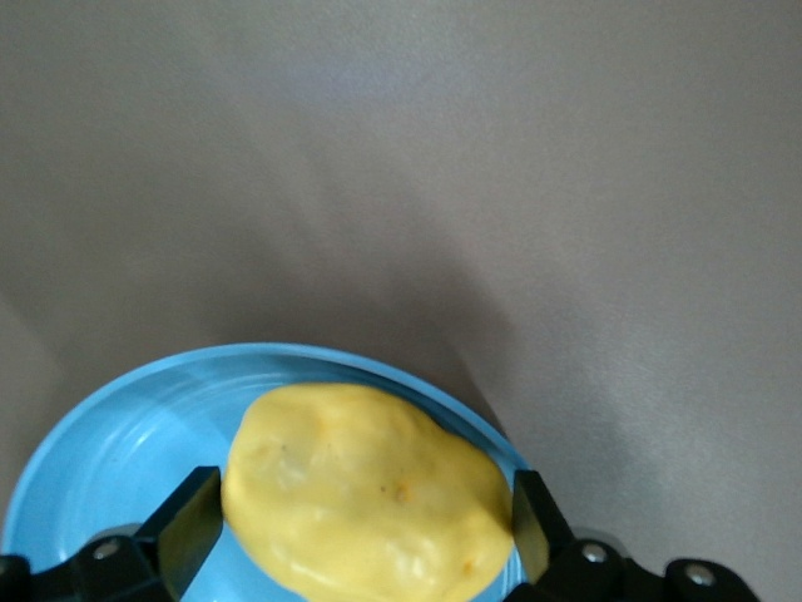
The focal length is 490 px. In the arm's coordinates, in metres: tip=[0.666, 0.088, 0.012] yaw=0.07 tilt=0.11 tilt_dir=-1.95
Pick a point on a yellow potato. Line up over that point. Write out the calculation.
Yellow potato: at (371, 496)
Where the gripper would land: (372, 479)
Error right in the image ≈ 0.004 m
Error up in the image ≈ 0.018 m (measured parallel to the ground, though from here the point appears below the landing spot)
Image right, in the arm's axes = (cos(yaw), sin(yaw)) = (cos(0.07), sin(0.07)) = (0.998, 0.070)
Image up, in the arm's axes = (-sin(yaw), cos(yaw)) = (-0.070, 0.998)
Move = error right × image right + error up × image up = 0.004 × (0.998, 0.070) + 0.018 × (-0.070, 0.998) = (0.003, 0.018) m
New position = tip + move = (0.666, 0.088) + (0.003, 0.018) = (0.669, 0.106) m
Distance to move = √(0.003² + 0.018²) = 0.018 m
Lined up before moving (within 0.02 m)? 0.018 < 0.02, so yes
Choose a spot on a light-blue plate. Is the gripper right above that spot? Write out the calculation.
Light-blue plate: at (113, 477)
Where the gripper would land: (372, 479)
Error right in the image ≈ -0.093 m
Error up in the image ≈ -0.003 m
Image right, in the arm's axes = (cos(yaw), sin(yaw)) = (cos(0.07), sin(0.07)) = (0.998, 0.070)
Image up, in the arm's axes = (-sin(yaw), cos(yaw)) = (-0.070, 0.998)
Move = error right × image right + error up × image up = -0.093 × (0.998, 0.070) + (-0.003) × (-0.070, 0.998) = (-0.093, -0.010) m
New position = tip + move = (0.666, 0.088) + (-0.093, -0.010) = (0.573, 0.078) m
Distance to move = √((-0.093)² + (-0.010)²) = 0.094 m
Lined up (within 0.02 m)? 0.094 ≥ 0.02, so no
